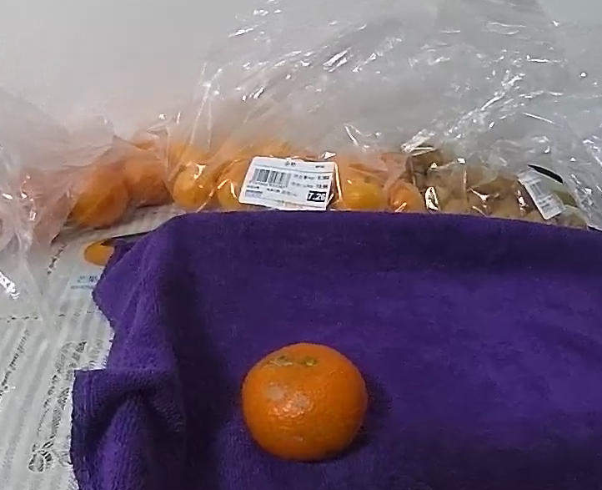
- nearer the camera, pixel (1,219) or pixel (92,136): Pixel (1,219).
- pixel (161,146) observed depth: 0.356m.
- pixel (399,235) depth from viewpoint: 0.265m.
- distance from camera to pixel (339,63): 0.370m.
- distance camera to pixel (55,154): 0.291m.
